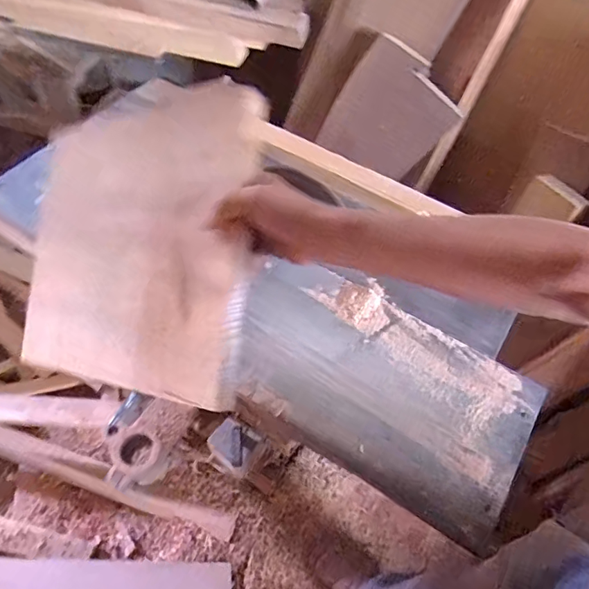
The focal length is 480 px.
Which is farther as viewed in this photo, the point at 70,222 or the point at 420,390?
the point at 420,390

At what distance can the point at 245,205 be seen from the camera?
430 millimetres

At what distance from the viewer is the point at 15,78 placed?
1.505 metres

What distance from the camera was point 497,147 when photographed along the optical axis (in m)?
1.045

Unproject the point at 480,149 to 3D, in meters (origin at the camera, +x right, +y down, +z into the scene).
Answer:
(0.408, -0.319, 1.062)

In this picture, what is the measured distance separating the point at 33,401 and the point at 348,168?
0.849m

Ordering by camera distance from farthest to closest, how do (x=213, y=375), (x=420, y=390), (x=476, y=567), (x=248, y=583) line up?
(x=248, y=583), (x=420, y=390), (x=476, y=567), (x=213, y=375)

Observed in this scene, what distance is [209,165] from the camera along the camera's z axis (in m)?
0.464

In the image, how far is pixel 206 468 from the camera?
43.18 inches

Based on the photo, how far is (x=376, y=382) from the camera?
28.11 inches

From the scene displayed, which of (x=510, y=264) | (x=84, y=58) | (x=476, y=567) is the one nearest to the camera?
(x=510, y=264)

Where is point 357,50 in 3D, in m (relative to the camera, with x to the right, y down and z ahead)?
(0.156, -0.601, 1.190)

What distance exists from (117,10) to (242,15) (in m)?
0.337

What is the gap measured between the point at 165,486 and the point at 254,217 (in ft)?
2.888

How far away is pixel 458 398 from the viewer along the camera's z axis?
2.302ft

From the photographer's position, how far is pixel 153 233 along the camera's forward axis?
504mm

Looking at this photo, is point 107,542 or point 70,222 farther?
point 107,542

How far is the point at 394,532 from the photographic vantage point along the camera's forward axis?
114.7 cm

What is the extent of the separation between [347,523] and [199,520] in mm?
346

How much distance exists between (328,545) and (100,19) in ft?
4.760

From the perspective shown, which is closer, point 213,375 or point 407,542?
point 213,375

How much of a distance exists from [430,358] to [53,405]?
0.841m

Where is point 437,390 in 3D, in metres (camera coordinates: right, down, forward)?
(0.210, 0.141, 0.708)
